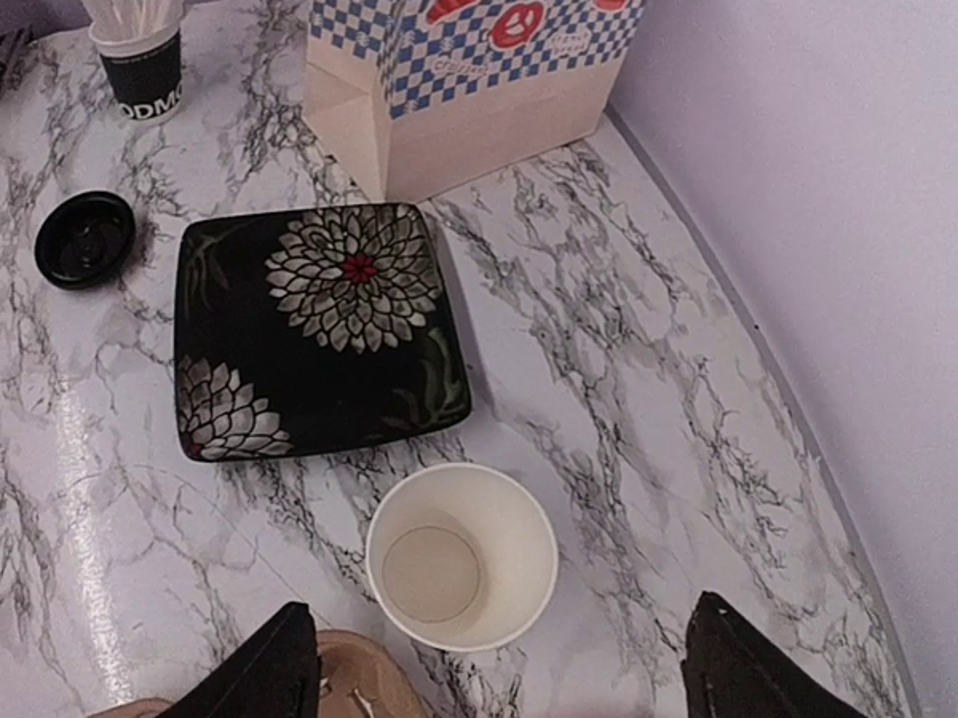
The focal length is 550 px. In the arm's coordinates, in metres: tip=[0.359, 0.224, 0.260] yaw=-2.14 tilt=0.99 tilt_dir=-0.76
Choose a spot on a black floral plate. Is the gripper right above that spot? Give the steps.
Black floral plate: pixel (316, 340)
Where the gripper would land: (386, 636)
Offset right in the picture ~ -0.063 m
Offset up in the picture ~ 0.193 m
Picture right, in the arm's axes = (cos(yaw), sin(yaw)) = (cos(-2.14), sin(-2.14)) = (-0.539, -0.842)
Picture up, in the arm's axes = (-sin(yaw), cos(yaw)) = (0.842, -0.539)
Move = offset right * picture right + offset up * picture up = -0.063 * (-0.539, -0.842) + 0.193 * (0.842, -0.539) = (0.196, -0.051) m
Goal = tip + move = (0.359, 0.224) + (0.196, -0.051) = (0.555, 0.173) m
Length of the move = sqrt(0.196**2 + (-0.051)**2) = 0.203 m
Lined up (within 0.02 m)? 0.203 >= 0.02, so no
